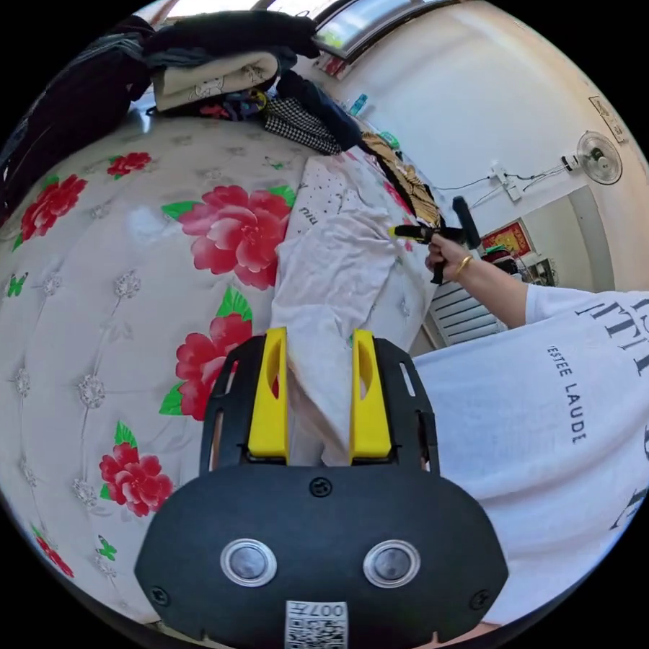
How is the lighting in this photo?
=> The scene is brightly lit, with daylight coming in near the top.
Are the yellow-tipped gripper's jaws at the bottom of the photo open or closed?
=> Partly open
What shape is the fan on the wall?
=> The fan is round.
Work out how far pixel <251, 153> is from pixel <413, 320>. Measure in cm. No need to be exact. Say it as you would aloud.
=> fifty-six centimetres
